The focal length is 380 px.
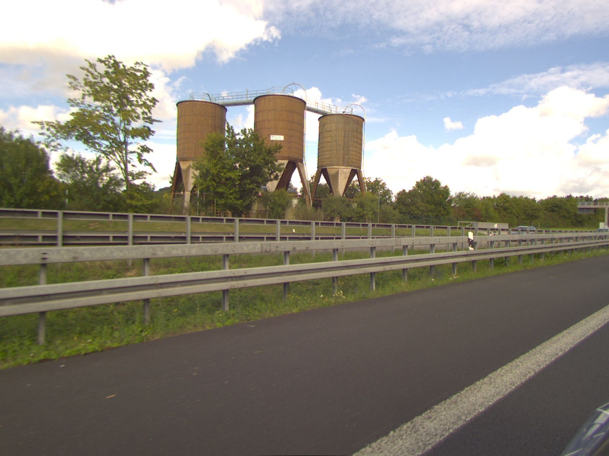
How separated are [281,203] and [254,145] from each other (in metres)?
5.18

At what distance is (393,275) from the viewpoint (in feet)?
34.7

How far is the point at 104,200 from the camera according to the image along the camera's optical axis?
22.6 m

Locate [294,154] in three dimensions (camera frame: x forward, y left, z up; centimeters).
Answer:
(4390, 121, 819)

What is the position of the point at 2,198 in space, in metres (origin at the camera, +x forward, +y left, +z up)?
(20.03, 15.99, 1.50)

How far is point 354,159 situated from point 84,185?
35067mm

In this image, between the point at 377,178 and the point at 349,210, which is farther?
the point at 377,178

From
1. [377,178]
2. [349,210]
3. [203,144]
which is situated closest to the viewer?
[203,144]

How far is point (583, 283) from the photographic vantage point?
32.4ft

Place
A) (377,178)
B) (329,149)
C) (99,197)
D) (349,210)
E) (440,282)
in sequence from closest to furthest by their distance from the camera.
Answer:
(440,282)
(99,197)
(349,210)
(329,149)
(377,178)

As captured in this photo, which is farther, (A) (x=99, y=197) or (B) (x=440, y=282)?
(A) (x=99, y=197)

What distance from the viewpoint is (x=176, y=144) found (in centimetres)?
4793

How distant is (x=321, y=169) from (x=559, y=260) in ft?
125

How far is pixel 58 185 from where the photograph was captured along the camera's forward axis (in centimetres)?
2144

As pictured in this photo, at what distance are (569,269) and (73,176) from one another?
1002 inches

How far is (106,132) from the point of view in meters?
21.9

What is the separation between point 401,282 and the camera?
376 inches

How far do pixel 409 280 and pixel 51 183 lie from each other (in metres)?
20.6

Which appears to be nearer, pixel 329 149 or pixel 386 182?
pixel 329 149

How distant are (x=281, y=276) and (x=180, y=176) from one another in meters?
47.7

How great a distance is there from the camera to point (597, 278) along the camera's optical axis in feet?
35.6

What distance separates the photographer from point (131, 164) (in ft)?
82.3

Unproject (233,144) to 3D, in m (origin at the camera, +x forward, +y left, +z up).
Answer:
(27.72, 5.19, 5.90)
